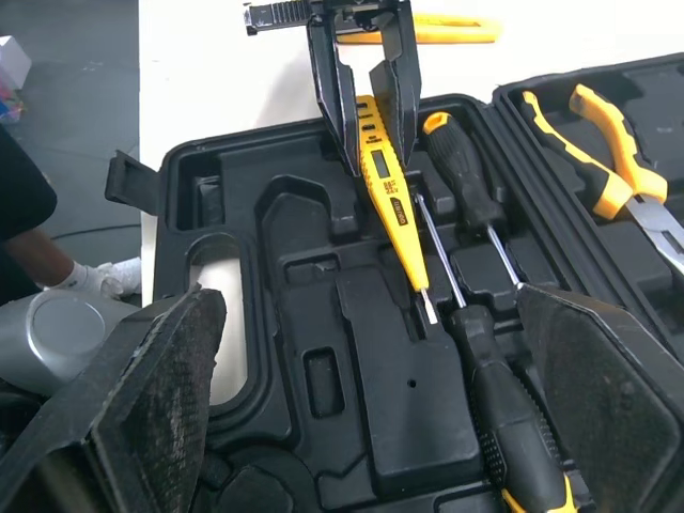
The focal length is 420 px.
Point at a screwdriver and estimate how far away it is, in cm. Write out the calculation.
Pixel: (381, 168)
Edges: (379, 216), (410, 205)
Size in pixels = √((410 − 379)² + (216 − 205)²) = 33 px
Real size ≈ 1.5 cm
Depth = focal length × real size / size in pixels = 420 × 1.5 / 33 = 19.1 cm
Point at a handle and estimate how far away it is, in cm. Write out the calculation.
Pixel: (452, 150)
Edges: (445, 179), (480, 162)
Size in pixels = √((480 − 445)² + (179 − 162)²) = 39 px
Real size ≈ 2.1 cm
Depth = focal length × real size / size in pixels = 420 × 2.1 / 39 = 22.6 cm
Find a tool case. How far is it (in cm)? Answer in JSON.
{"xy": [347, 417], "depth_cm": 16.8}
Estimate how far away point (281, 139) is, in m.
0.245
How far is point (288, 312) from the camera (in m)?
0.196
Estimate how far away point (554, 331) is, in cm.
8.3
